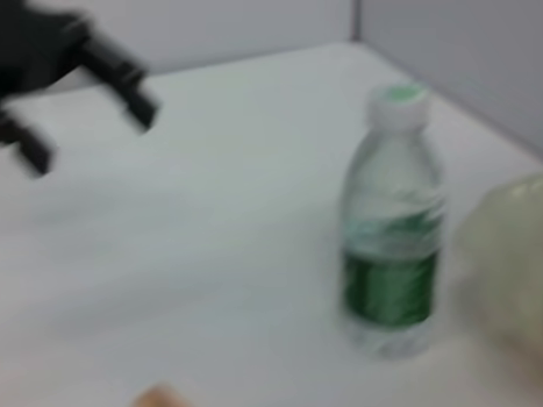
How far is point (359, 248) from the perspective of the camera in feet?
1.382

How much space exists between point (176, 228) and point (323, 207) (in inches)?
5.02

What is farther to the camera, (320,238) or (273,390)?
(320,238)

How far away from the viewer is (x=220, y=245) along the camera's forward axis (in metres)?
0.563

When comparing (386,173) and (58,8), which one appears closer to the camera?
(386,173)

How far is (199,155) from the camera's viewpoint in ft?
2.255

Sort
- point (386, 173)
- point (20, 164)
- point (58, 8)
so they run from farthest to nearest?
point (58, 8) > point (20, 164) > point (386, 173)

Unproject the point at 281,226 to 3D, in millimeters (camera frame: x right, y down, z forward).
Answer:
(9, 19, 584)

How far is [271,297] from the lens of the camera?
20.07 inches

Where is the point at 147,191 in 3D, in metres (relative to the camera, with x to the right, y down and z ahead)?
(-0.113, -0.011, 0.634)

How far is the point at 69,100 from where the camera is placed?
798 mm

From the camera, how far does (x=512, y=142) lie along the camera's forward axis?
687mm

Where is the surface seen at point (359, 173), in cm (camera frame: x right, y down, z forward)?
(5.1, -1.7, 40.6)

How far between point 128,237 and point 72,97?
11.74 inches

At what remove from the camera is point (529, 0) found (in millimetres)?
619

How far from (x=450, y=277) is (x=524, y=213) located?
7.1cm

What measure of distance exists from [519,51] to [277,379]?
1.277 ft

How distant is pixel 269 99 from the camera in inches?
30.96

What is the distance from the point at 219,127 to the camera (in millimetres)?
736

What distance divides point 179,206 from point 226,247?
74 mm

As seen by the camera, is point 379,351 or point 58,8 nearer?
point 379,351

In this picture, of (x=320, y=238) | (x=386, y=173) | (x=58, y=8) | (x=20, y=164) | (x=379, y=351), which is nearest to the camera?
(x=386, y=173)

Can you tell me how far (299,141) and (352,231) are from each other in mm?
295
